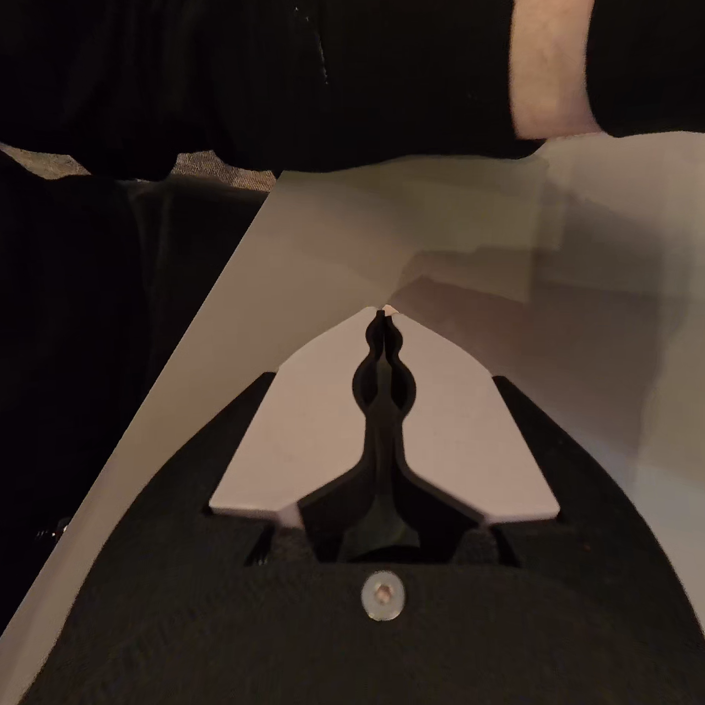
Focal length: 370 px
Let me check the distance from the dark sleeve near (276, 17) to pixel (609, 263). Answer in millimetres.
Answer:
Close to 162 millimetres.
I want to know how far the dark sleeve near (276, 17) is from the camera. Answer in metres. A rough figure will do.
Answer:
About 0.13 metres from the camera.
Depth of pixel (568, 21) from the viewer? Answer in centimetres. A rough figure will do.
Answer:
The camera is 8 centimetres from pixel (568, 21).
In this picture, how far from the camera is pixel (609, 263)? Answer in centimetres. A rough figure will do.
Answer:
15 centimetres or so.
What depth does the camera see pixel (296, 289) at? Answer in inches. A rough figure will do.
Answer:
It's 7 inches away.
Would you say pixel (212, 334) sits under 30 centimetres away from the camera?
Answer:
Yep
